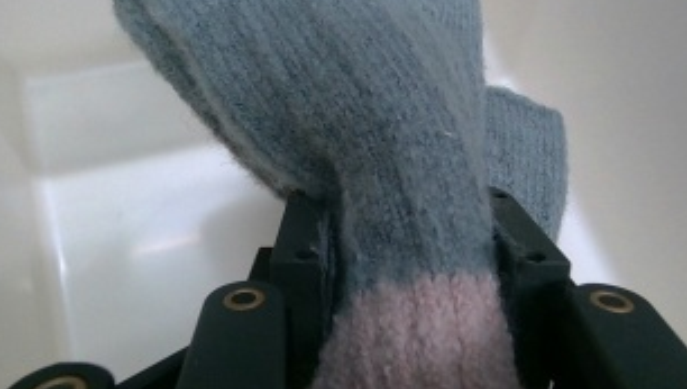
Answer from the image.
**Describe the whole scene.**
Two black gripper jaws with brass-coloured rings at their joints pinch a soft ribbed knit item that is mostly bluish grey with a pink section at the bottom. Behind it are smooth, glossy white surfaces that look like the inside of a white container or basin.

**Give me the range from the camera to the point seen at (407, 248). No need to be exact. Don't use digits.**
Seventy-eight millimetres

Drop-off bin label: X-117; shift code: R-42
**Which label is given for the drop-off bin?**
The drop-off bin label is X-117.

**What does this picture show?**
A black two-fingered gripper is holding a grey and pink knitted item in front of a smooth white surface.

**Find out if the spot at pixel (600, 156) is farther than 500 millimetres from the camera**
No

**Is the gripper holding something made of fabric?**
Yes, it is.

